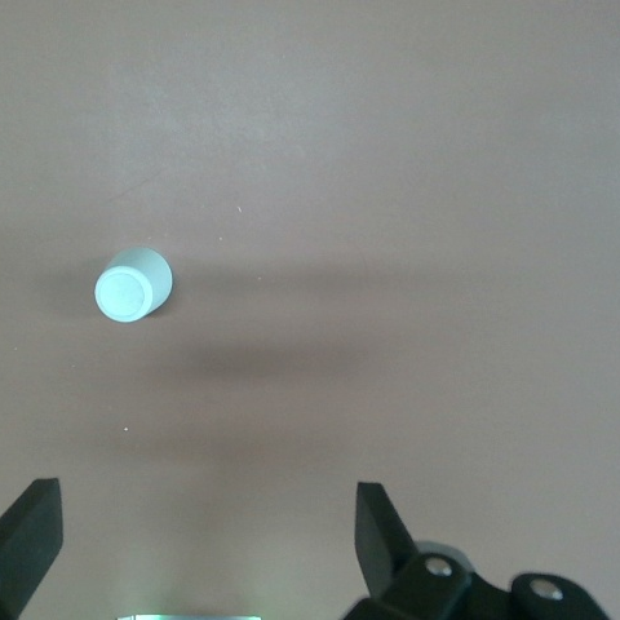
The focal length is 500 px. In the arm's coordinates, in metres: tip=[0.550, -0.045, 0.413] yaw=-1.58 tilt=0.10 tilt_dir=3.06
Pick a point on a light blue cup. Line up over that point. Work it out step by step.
Light blue cup: pixel (133, 287)
Where the gripper would land: (236, 287)
Offset right in the picture ~ -0.096 m
Offset up in the picture ~ 0.016 m
Picture right, in the arm's axes = (cos(yaw), sin(yaw)) = (cos(-1.58), sin(-1.58)) = (-0.009, -1.000)
Picture up, in the arm's axes = (-sin(yaw), cos(yaw)) = (1.000, -0.009)
Move = offset right * picture right + offset up * picture up = -0.096 * (-0.009, -1.000) + 0.016 * (1.000, -0.009) = (0.017, 0.096) m
Target = tip + move = (0.550, -0.045) + (0.017, 0.096) = (0.567, 0.051) m
Distance to move = sqrt(0.017**2 + 0.096**2) = 0.097 m
Lined up before moving (within 0.02 m)? 0.097 >= 0.02, so no
